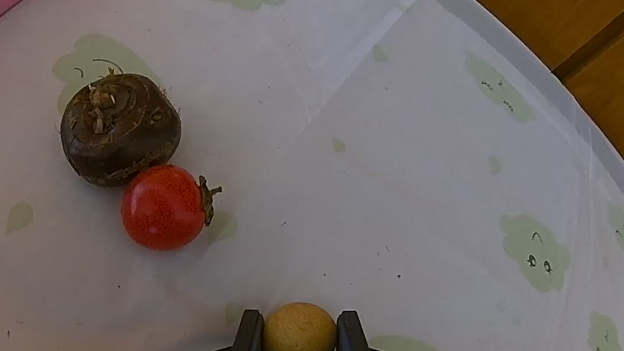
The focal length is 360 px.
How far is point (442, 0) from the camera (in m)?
0.238
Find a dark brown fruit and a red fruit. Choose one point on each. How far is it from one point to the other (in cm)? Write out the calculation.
Dark brown fruit: pixel (119, 128), depth ≈ 10.5 cm
Red fruit: pixel (165, 206), depth ≈ 10.6 cm
Gap across the image ≈ 3.1 cm
Depth gap = 10.6 − 10.5 = 0.1 cm
Straight-line distance = √(gap across the image² + depth gap²) = √(3.1² + 0.1²) = 3.1 cm
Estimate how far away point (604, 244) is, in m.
0.215
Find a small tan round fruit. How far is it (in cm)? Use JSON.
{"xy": [300, 337], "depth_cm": 10.8}
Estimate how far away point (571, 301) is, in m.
0.180
